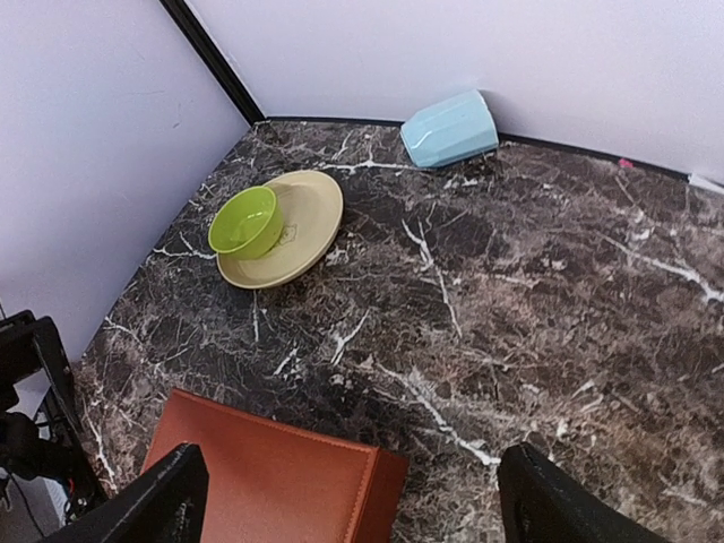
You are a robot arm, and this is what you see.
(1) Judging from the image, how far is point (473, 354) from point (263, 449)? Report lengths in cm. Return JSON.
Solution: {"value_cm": 20.7}
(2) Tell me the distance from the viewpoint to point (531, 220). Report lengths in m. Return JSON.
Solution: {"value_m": 0.399}
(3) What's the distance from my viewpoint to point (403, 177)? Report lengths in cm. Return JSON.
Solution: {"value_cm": 51.0}
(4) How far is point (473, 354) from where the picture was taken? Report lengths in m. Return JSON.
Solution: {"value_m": 0.349}
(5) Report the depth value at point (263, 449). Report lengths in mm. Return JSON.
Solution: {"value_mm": 281}
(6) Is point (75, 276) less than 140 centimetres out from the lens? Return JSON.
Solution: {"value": true}
